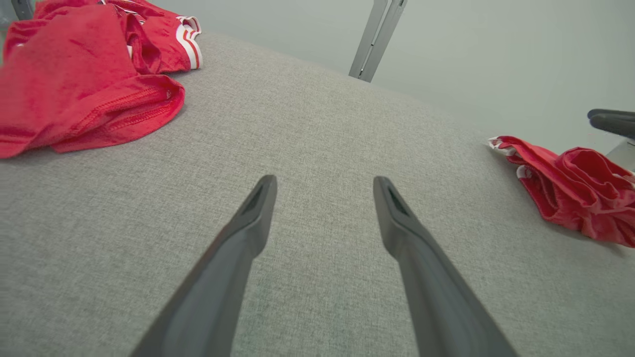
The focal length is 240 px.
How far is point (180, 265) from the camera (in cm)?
14.3
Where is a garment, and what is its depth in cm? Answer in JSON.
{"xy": [570, 193], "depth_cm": 23.0}
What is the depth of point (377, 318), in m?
0.152
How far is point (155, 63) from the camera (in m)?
0.233
